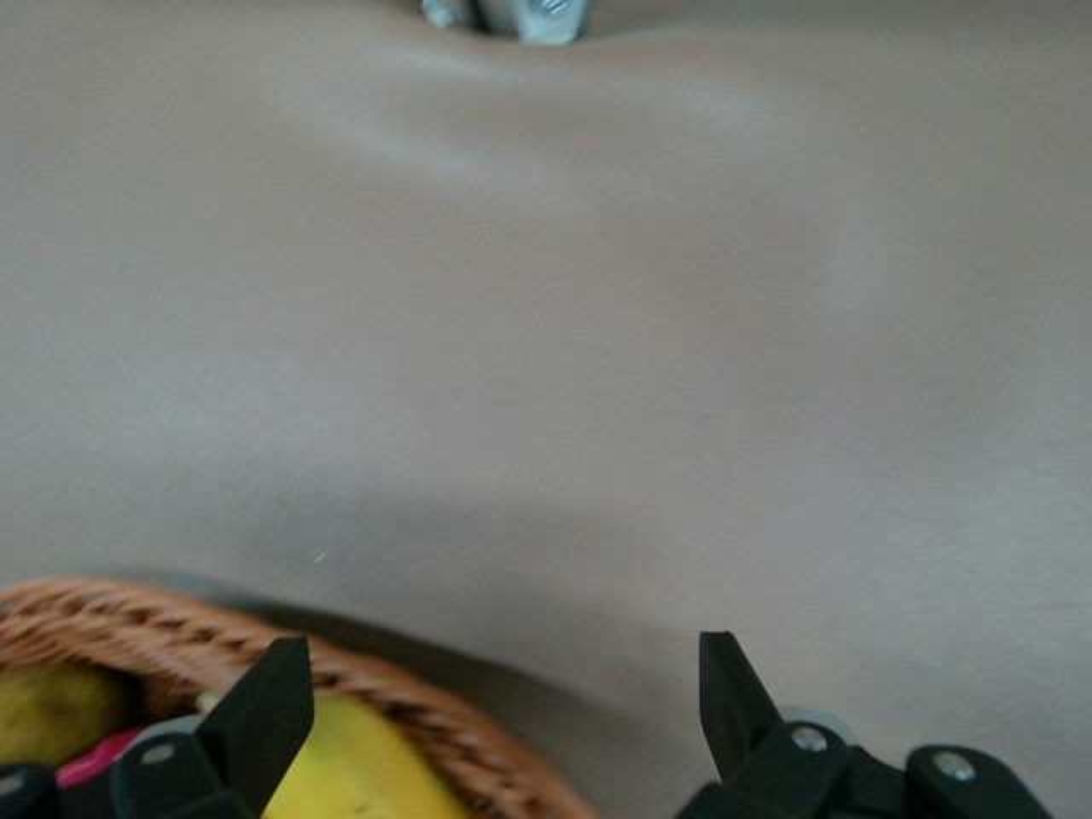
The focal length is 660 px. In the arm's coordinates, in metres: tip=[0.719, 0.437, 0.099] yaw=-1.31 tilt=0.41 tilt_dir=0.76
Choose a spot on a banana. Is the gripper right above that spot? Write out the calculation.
Banana: pixel (354, 768)
Going straight down, the gripper lands at: (571, 623)
Gap right in the image ≈ -0.044 m
Gap up in the image ≈ -0.030 m
Image right, in the arm's axes = (cos(yaw), sin(yaw)) = (cos(-1.31), sin(-1.31)) = (0.258, -0.966)
Image up, in the arm's axes = (-sin(yaw), cos(yaw)) = (0.966, 0.258)
Move = gap right * image right + gap up * image up = -0.044 * (0.258, -0.966) + (-0.030) * (0.966, 0.258) = (-0.040, 0.035) m
Goal = tip + move = (0.719, 0.437) + (-0.040, 0.035) = (0.679, 0.472) m
Length of the move = sqrt((-0.040)^2 + 0.035^2) = 0.053 m
Lined up (within 0.02 m)? 0.053 >= 0.02, so no
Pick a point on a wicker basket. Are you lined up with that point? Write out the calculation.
Wicker basket: pixel (188, 647)
Going straight down, the gripper lands at: (571, 623)
Gap right in the image ≈ -0.120 m
Gap up in the image ≈ -0.003 m
Image right, in the arm's axes = (cos(yaw), sin(yaw)) = (cos(-1.31), sin(-1.31)) = (0.258, -0.966)
Image up, in the arm's axes = (-sin(yaw), cos(yaw)) = (0.966, 0.258)
Move = gap right * image right + gap up * image up = -0.120 * (0.258, -0.966) + (-0.003) * (0.966, 0.258) = (-0.034, 0.115) m
Goal = tip + move = (0.719, 0.437) + (-0.034, 0.115) = (0.685, 0.552) m
Length of the move = sqrt((-0.034)^2 + 0.115^2) = 0.120 m
Lined up (within 0.02 m)? 0.120 >= 0.02, so no
